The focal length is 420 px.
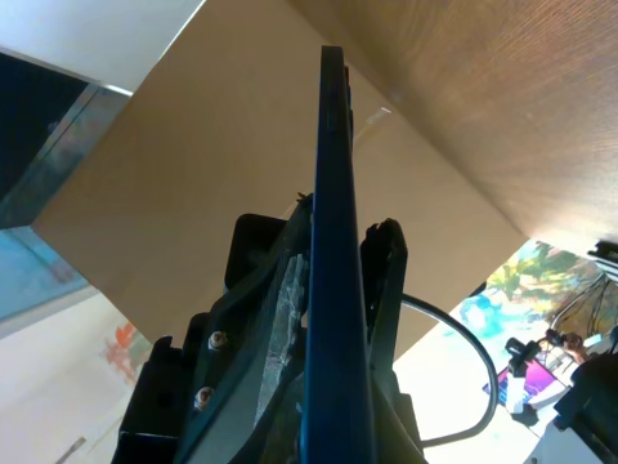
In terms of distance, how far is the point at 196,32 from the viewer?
84.4cm

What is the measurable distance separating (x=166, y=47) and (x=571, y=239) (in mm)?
836

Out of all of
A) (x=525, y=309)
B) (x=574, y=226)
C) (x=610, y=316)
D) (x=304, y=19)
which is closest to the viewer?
(x=574, y=226)

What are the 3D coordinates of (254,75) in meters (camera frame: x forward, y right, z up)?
(0.840, -0.107, 0.311)

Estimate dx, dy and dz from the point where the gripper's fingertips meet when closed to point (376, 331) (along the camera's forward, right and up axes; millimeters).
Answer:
(12, 10, 9)

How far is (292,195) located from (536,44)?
62.1 centimetres

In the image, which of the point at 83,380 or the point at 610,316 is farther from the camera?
the point at 83,380

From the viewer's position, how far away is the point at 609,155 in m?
0.307

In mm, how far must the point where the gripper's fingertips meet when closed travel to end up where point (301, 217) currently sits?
42

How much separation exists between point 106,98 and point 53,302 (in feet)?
5.531

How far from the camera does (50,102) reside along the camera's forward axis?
2.821ft

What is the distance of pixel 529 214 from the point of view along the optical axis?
65.0 centimetres

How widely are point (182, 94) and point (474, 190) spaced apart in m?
0.628

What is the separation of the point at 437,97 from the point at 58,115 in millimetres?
784

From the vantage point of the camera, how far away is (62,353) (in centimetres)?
243.8

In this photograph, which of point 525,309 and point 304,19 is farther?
point 525,309

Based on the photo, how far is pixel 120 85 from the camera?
883mm

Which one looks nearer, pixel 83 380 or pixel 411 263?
pixel 411 263

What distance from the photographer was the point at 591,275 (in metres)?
2.365

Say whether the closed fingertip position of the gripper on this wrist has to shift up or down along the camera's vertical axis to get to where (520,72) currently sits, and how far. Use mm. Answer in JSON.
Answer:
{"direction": "up", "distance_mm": 161}

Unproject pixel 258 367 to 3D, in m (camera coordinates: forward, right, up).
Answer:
(0.105, -0.012, -0.034)

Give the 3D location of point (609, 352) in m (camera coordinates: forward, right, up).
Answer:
(0.344, 0.263, -0.106)

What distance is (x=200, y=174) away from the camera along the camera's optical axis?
0.889m

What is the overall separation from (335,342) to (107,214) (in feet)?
3.206

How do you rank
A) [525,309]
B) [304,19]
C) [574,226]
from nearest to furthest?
[574,226]
[304,19]
[525,309]

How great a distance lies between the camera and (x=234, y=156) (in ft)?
2.859

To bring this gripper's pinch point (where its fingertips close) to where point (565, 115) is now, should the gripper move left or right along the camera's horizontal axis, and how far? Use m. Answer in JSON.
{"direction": "right", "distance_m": 0.195}
